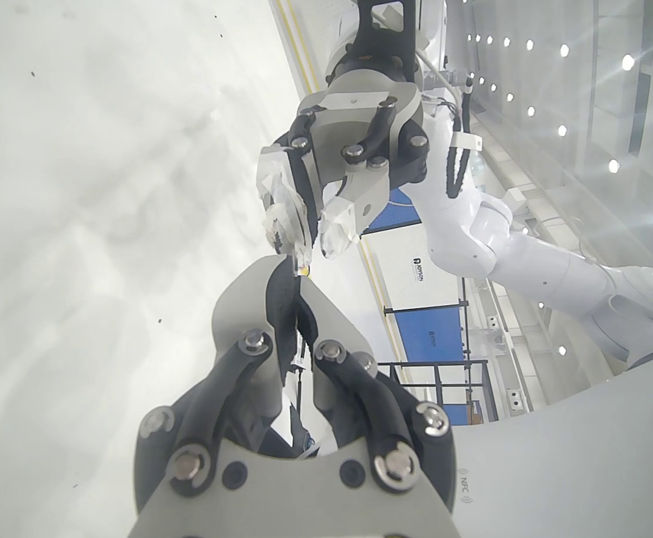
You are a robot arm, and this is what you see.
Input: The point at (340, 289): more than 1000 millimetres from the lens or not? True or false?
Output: true
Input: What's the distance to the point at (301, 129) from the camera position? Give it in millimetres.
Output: 154 millimetres
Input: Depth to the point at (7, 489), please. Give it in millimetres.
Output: 102 millimetres
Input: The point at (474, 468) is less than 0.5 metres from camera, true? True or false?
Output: true
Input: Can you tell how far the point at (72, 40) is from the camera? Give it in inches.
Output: 6.1 inches
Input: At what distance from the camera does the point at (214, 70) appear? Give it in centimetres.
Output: 30.3 centimetres
